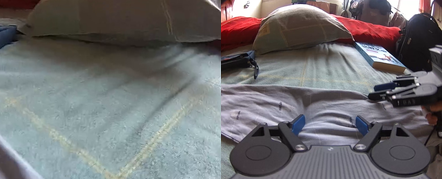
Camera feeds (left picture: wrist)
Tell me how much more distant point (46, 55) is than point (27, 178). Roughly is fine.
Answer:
22cm
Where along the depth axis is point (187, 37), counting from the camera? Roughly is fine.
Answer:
36cm
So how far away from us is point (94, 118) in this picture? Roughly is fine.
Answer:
24cm
